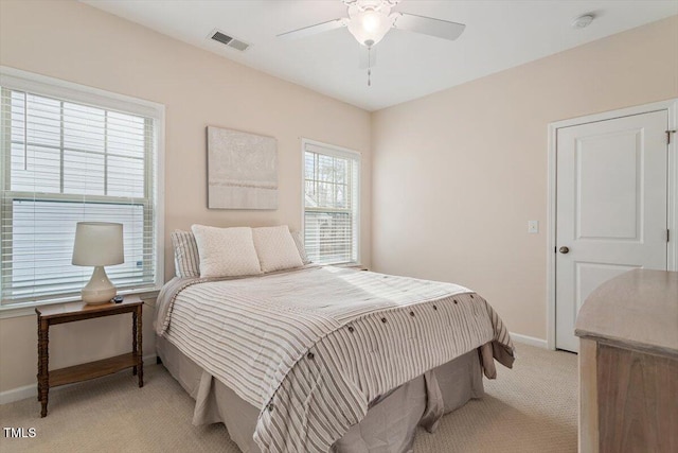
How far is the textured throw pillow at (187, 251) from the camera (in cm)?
272.8
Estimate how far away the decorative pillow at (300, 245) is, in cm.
345.3
